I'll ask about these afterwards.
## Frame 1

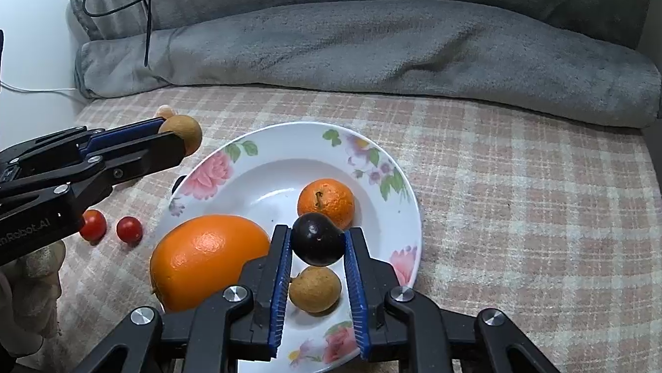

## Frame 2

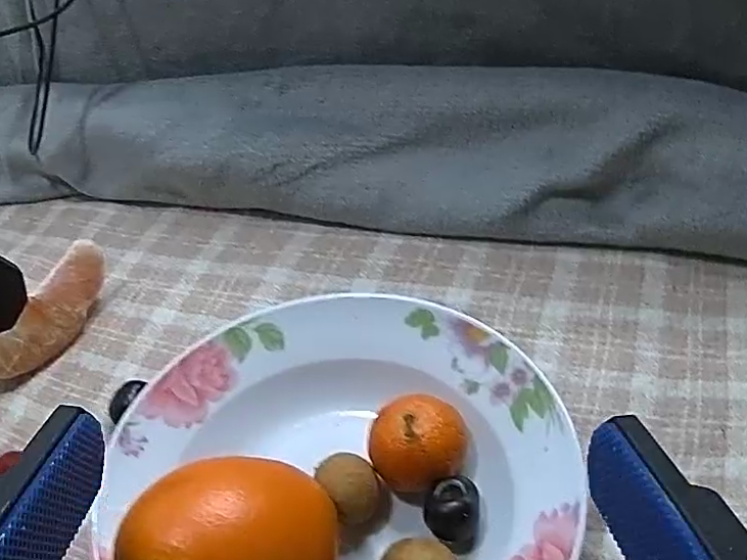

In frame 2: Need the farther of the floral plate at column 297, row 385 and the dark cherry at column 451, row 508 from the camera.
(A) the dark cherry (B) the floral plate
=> B
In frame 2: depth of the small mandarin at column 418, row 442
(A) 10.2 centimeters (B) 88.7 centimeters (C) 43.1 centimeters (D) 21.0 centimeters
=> D
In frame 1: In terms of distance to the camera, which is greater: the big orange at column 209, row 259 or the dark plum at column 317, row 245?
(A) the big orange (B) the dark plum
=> A
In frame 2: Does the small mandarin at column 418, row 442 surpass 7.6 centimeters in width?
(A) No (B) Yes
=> A
